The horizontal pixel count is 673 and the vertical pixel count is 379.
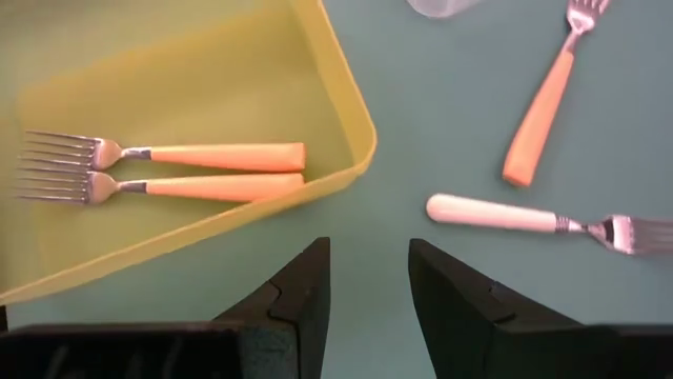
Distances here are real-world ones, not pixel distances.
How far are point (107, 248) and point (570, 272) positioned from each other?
31.8 centimetres

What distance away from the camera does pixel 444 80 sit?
0.256 metres

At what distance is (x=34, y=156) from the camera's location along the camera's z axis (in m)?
0.246

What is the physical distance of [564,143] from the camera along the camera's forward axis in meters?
0.243

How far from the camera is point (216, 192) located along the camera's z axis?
0.231 metres

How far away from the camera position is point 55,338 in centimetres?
3.4

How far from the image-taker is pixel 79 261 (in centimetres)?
23.5

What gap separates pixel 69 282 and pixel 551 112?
0.341m

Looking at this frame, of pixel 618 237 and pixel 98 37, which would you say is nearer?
pixel 618 237

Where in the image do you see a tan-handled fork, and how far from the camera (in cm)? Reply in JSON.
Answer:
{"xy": [538, 118], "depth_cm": 23.7}

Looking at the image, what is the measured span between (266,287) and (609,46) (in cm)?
31.8

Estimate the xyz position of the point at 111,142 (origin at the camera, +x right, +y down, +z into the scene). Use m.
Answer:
(-0.167, -0.037, 0.248)

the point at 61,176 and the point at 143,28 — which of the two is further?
the point at 143,28

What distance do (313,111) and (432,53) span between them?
102mm

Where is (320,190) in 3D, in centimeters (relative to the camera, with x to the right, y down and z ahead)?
(-1.2, -0.2, 21.1)

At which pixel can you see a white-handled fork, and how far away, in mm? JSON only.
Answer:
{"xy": [494, 214], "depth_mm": 227}

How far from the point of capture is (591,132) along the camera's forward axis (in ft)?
0.802

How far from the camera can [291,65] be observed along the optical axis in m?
0.260
